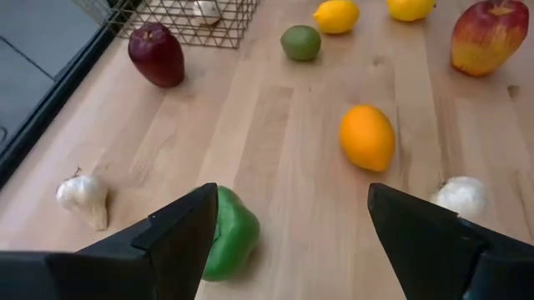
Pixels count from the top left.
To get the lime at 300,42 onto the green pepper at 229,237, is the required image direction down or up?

Down

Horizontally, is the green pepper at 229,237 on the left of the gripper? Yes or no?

Yes

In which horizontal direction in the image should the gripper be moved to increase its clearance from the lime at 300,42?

Left

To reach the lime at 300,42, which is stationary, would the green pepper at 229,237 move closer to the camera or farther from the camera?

Farther

